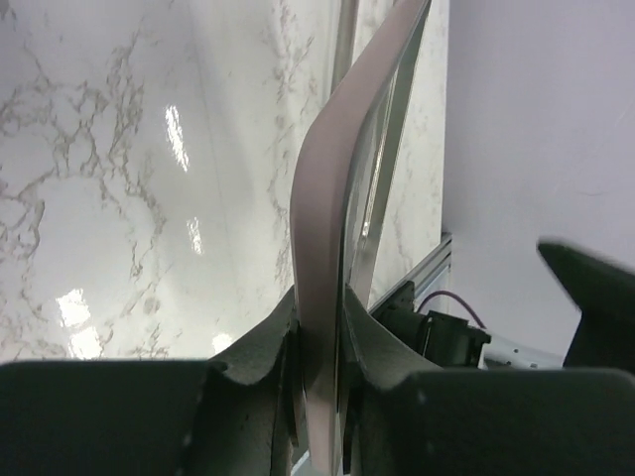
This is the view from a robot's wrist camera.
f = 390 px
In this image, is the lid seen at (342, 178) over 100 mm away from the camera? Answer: no
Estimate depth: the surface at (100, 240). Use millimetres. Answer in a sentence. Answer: The depth of the surface at (100, 240) is 247 mm.
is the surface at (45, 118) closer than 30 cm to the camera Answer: yes
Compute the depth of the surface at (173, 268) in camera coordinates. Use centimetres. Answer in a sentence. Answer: The surface at (173, 268) sits 29 cm from the camera.
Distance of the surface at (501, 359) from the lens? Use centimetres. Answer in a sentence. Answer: Relative to the camera, the surface at (501, 359) sits at a depth of 49 cm.
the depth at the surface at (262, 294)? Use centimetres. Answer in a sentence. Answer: From the lens, the surface at (262, 294) is about 38 cm away.
